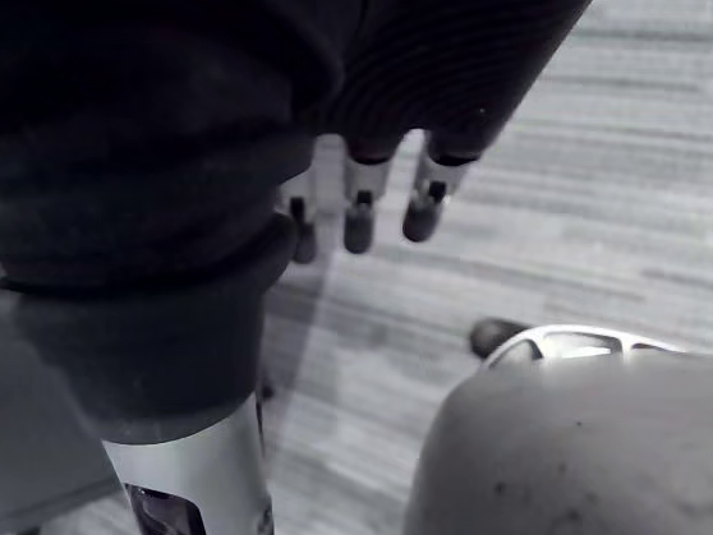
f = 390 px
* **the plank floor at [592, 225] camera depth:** 54.1 centimetres.
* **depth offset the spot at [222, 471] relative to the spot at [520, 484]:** -2.4 centimetres.
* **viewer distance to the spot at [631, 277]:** 51.5 centimetres.
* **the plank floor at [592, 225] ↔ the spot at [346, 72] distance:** 56.1 centimetres.
